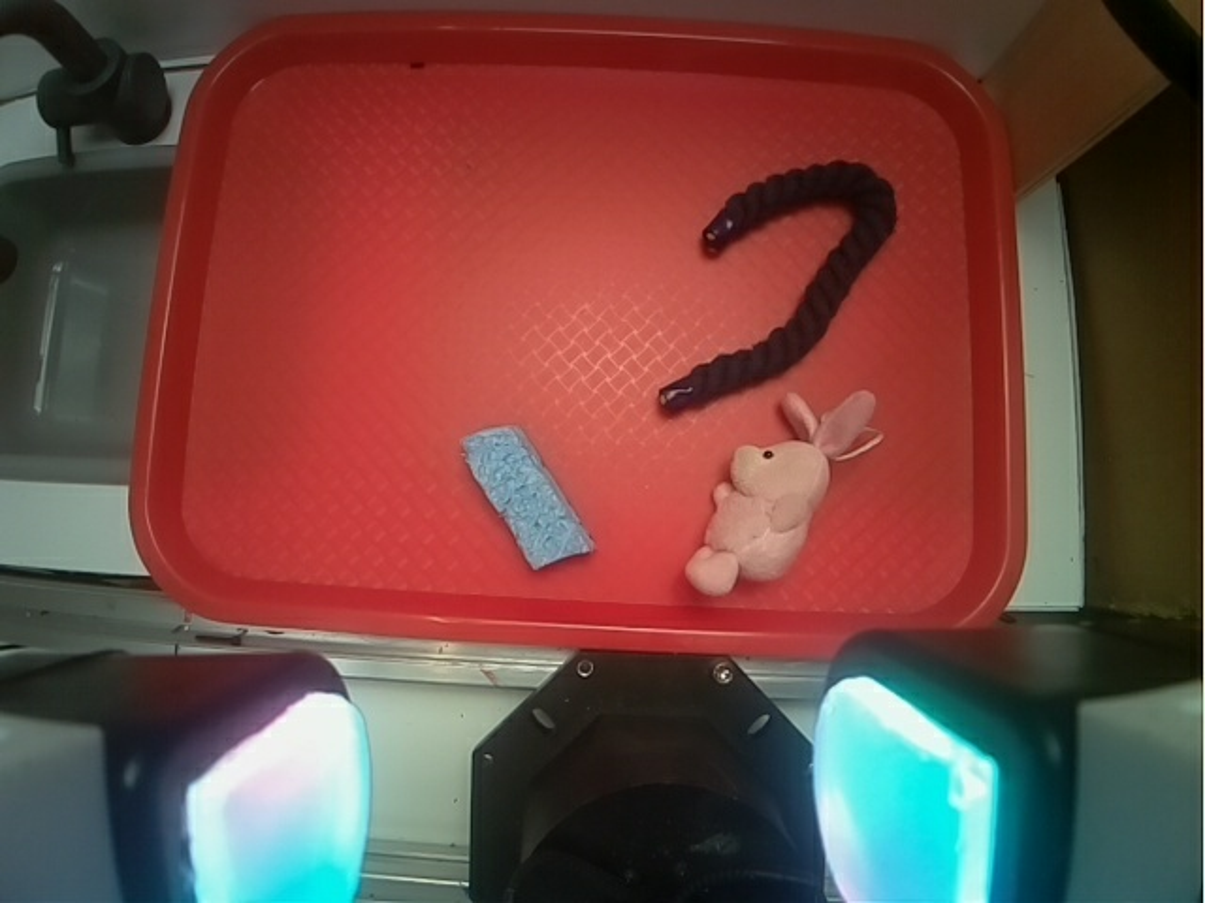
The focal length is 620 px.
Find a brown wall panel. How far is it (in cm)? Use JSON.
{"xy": [1130, 375], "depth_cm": 26.9}
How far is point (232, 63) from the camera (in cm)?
29.7
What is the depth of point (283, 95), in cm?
30.6
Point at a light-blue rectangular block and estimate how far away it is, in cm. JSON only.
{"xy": [526, 495], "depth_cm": 26.8}
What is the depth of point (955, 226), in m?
0.30
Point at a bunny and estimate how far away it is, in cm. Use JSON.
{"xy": [776, 495], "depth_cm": 25.8}
